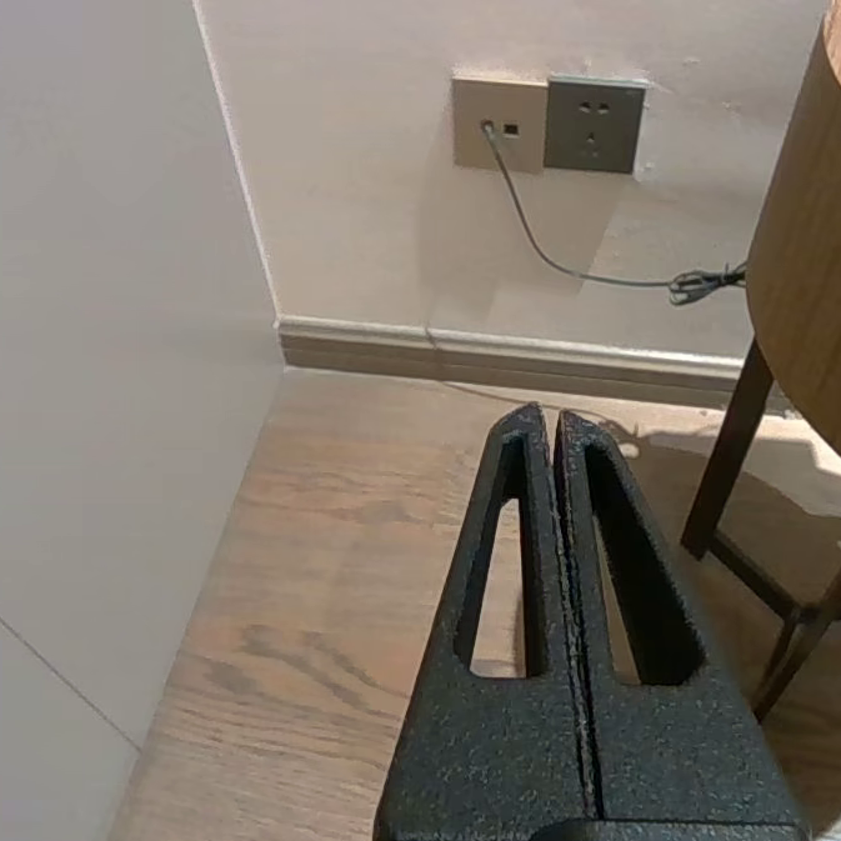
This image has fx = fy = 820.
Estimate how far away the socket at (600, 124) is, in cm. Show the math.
Real span ≈ 8.2 cm
Opposite edges: (546, 120), (638, 128)
Span in pixels = √((638 - 546)² + (128 - 120)²) = 92 px
Depth = focal length · real span / span in pixels = 820 · 8.2 / 92 = 73.1 cm
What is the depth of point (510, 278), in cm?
89.3
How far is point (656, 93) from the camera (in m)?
0.70
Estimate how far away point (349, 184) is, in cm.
82.3
